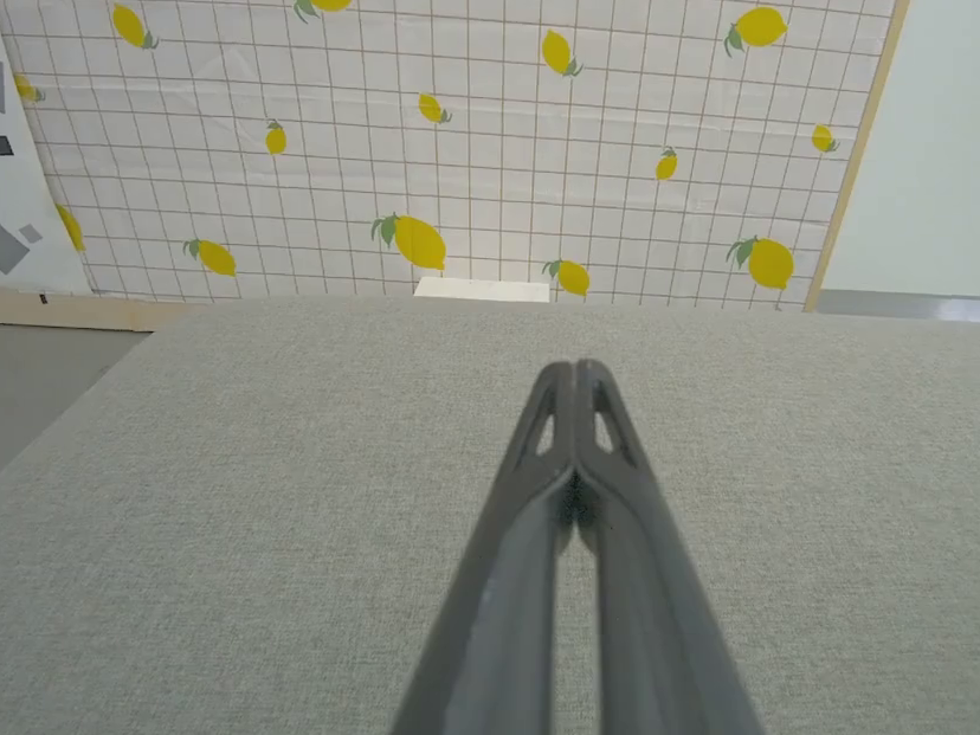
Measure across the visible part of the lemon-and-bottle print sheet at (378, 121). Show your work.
Actual size ≈ 125.3 cm
Edge pixels: (30, 121), (862, 121)
Size in the image = 862 - 30 = 832 px
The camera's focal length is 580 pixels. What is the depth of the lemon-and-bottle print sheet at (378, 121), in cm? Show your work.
Distance from the camera = focal length × actual size / size in the image = 580 × 125.3 / 832 = 87.3 cm
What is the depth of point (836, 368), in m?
0.395
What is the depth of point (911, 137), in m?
1.039
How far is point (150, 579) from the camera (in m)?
0.234
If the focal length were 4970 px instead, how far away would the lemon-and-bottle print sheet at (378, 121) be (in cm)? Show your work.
Distance from the camera = focal length × actual size / size in the image = 4970 × 125.3 / 832 = 748.5 cm
